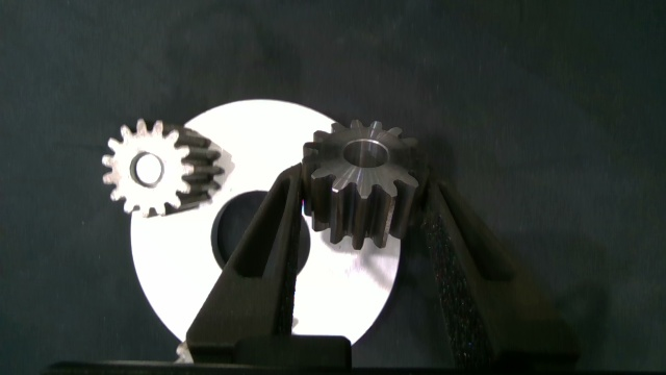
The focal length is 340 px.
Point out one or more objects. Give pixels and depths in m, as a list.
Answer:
- smaller gear (364, 178): 0.105 m
- white round plate (338, 286): 0.165 m

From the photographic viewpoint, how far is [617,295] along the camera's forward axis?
0.17 m

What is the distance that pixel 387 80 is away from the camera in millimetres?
170

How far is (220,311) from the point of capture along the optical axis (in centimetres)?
6.8

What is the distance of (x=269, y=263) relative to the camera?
0.287 ft

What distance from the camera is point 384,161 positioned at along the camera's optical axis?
4.54 inches

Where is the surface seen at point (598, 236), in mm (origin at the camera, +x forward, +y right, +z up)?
(167, 133, -25)

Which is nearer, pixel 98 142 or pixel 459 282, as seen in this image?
pixel 459 282

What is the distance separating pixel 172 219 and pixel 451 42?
164 mm

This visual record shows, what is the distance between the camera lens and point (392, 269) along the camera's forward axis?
6.41 inches

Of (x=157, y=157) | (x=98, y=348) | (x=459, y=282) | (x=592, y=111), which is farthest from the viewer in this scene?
(x=98, y=348)

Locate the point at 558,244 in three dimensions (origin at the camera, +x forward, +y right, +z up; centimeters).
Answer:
(16.8, 11.3, -2.9)

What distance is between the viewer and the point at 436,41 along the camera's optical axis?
0.547 feet

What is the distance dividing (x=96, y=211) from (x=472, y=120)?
0.679 feet

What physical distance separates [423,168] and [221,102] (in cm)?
11.6

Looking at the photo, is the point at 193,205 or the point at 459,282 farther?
the point at 193,205

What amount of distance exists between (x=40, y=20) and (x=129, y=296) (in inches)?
6.25

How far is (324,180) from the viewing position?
0.345ft
